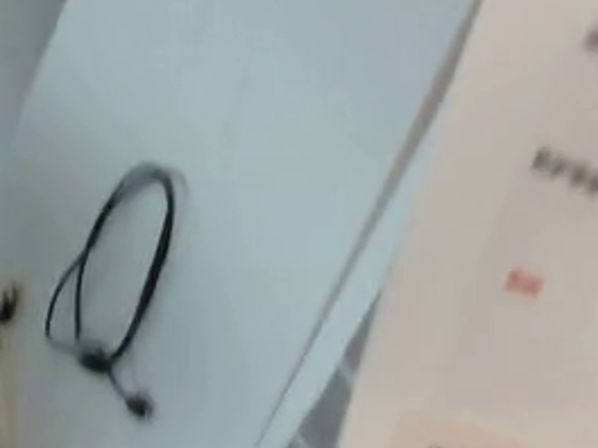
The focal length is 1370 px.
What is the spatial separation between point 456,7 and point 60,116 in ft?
1.66

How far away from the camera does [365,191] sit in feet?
2.02

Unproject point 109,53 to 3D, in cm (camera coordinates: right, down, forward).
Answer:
(-13.4, -12.2, 97.1)

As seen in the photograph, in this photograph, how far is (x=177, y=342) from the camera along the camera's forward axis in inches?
29.09

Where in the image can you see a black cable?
(118,263)

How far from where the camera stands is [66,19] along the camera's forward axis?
41.76 inches

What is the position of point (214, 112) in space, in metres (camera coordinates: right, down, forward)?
(-0.048, -0.064, 0.782)

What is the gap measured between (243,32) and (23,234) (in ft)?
1.11

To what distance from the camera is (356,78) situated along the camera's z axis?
647mm

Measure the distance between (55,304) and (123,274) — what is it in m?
0.11

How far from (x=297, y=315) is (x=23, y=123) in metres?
0.52

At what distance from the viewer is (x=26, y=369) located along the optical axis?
0.94 metres

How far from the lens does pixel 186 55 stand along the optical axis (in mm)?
840

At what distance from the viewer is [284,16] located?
73.2 centimetres

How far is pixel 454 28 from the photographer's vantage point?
23.26 inches
